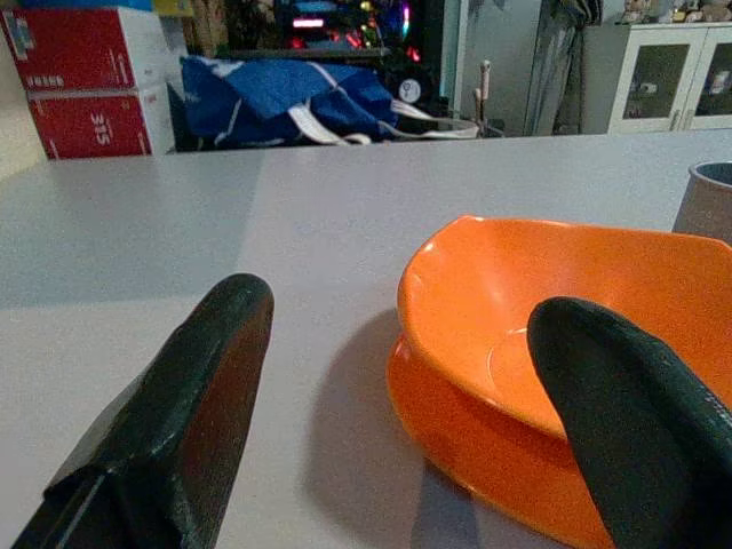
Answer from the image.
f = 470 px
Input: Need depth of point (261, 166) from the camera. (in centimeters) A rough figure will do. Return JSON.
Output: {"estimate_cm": 65}
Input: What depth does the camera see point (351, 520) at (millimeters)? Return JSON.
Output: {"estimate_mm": 182}
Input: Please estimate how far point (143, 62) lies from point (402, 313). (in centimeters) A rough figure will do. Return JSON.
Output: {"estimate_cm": 71}
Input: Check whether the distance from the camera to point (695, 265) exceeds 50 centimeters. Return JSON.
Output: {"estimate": false}
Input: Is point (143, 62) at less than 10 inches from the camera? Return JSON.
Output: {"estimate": false}
